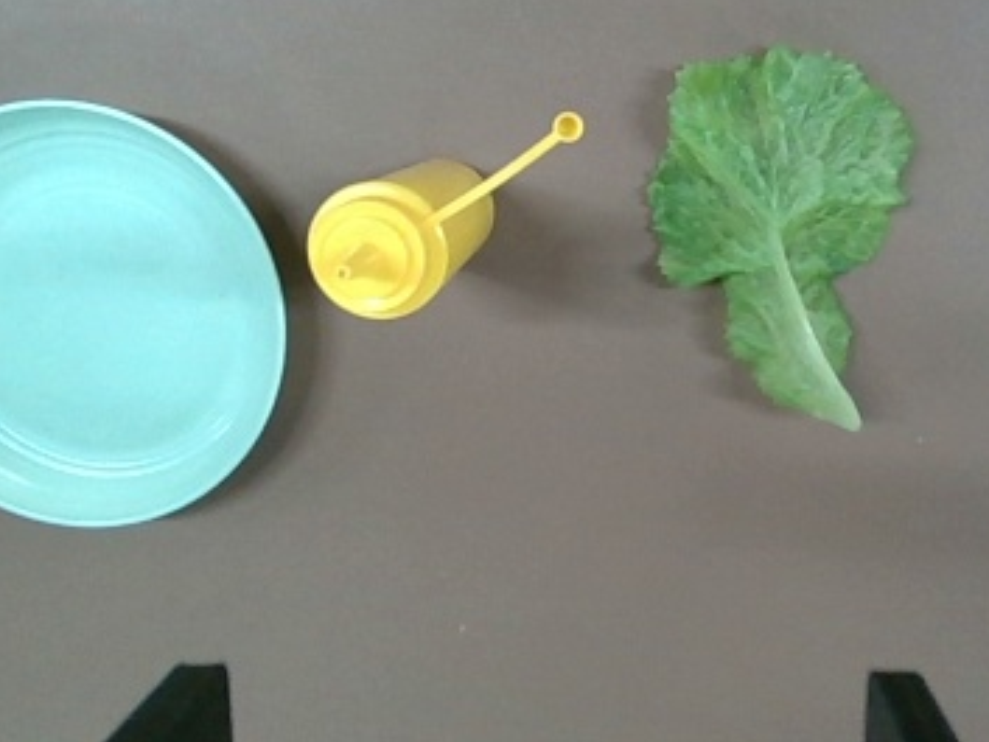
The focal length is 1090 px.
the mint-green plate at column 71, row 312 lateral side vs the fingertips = left
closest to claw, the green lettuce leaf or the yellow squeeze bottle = yellow squeeze bottle
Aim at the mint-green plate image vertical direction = up
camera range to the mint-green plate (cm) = 50.7
